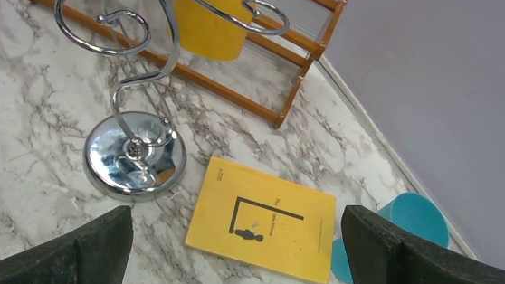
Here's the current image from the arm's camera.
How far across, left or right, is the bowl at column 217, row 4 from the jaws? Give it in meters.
My estimate is 0.024 metres to the left.
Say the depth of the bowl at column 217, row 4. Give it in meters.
Approximately 0.332 metres.
